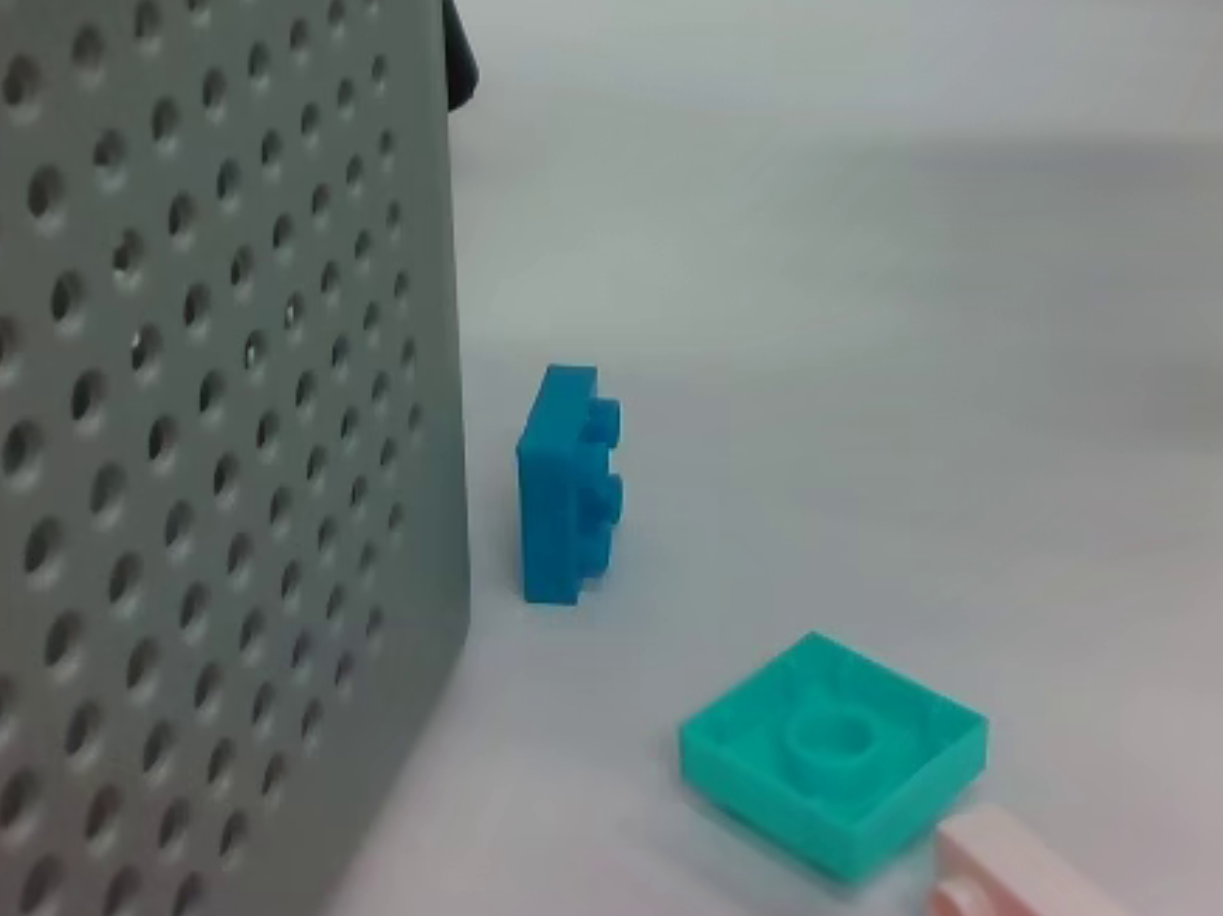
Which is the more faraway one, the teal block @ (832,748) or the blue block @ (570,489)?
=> The blue block lies farther out.
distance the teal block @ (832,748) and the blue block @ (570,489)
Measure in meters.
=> Approximately 0.067 meters.
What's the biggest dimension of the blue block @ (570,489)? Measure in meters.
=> around 0.043 meters
